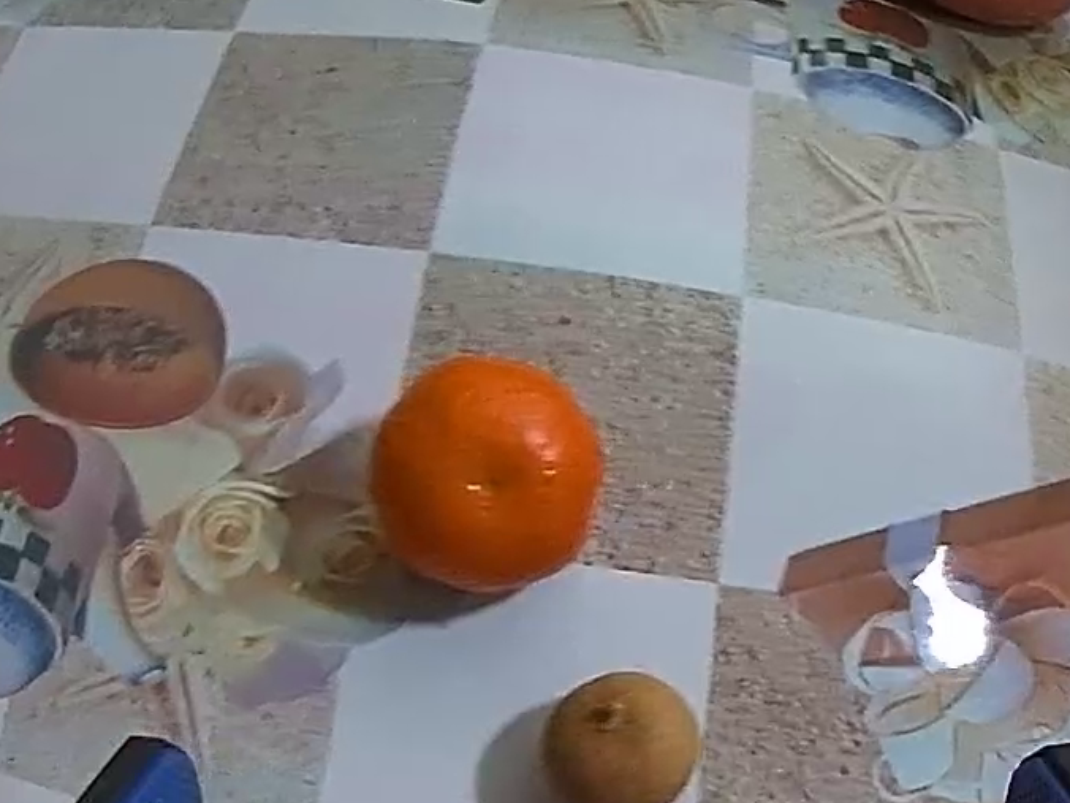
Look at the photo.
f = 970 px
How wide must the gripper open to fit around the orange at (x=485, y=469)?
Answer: Best guess: 37 mm.
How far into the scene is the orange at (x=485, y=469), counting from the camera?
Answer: 153 mm from the camera.
